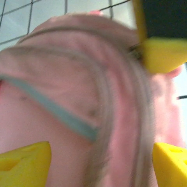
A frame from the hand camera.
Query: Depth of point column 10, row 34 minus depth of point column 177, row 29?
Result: Approximately 312 millimeters
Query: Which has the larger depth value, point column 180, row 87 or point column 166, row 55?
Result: Point column 180, row 87
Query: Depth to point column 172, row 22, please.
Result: Approximately 74 millimeters
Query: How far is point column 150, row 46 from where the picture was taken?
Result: Approximately 85 millimeters
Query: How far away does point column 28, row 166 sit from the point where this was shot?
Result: Approximately 64 millimeters
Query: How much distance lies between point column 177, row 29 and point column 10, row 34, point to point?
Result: Approximately 414 millimeters
